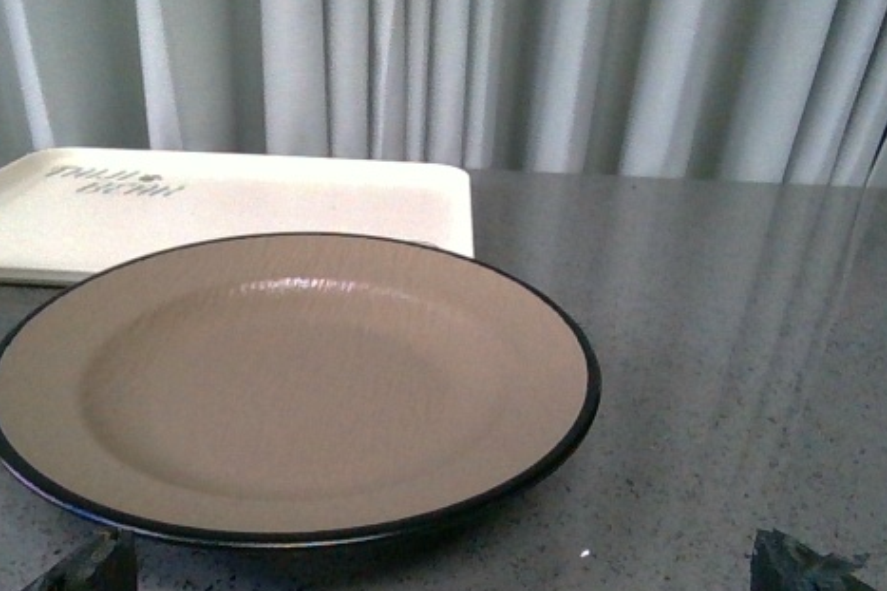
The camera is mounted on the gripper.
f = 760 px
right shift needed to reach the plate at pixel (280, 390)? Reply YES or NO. NO.
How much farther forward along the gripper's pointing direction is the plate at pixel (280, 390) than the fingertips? Roughly 19.0 cm.
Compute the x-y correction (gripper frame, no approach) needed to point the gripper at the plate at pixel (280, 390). 4.4 cm left and 8.8 cm down.
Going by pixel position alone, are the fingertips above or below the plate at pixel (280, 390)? Below.
